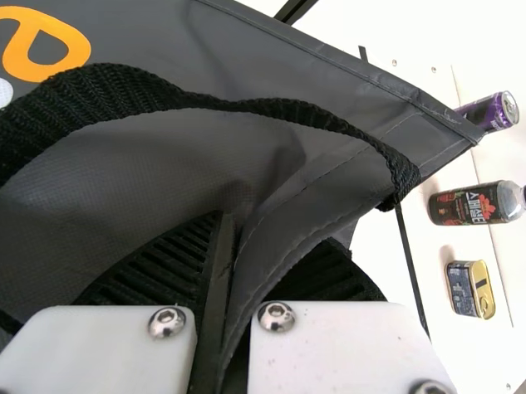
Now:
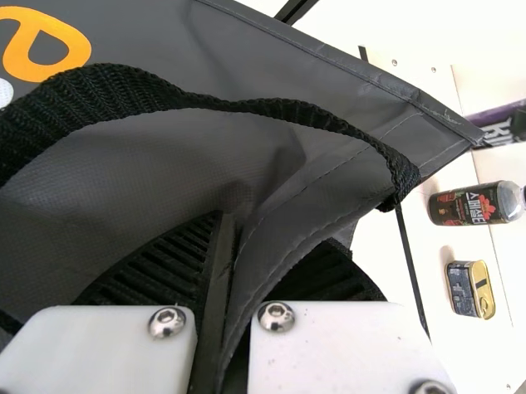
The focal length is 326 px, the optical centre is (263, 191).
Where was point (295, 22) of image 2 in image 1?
[294, 22]
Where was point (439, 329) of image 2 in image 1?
[439, 329]
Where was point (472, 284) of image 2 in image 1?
[472, 283]
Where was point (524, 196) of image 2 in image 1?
[524, 195]
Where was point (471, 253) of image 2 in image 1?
[471, 252]
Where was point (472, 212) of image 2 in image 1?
[472, 212]
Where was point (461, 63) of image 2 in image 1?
[461, 63]
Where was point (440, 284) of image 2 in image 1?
[440, 283]
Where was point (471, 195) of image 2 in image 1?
[471, 195]
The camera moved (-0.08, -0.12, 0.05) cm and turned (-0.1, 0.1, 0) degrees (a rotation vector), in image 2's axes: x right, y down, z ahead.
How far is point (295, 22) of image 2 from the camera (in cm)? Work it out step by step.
Match in image 1: (294, 22)
Lens distortion: small
Without the rotation = (294, 22) rotated by (0.1, -0.1, 0) degrees = (293, 21)
Parallax in x = 293 − 295 = -2 px, too small to triangulate
Depth by eye ≈ 45.5 cm
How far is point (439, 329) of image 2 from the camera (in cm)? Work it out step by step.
Match in image 1: (439, 329)
Lens distortion: small
Without the rotation = (439, 329) rotated by (0.1, -0.1, 0) degrees = (438, 328)
Parallax in x = 438 − 439 = -1 px, too small to triangulate
Depth by eye ≈ 55.0 cm
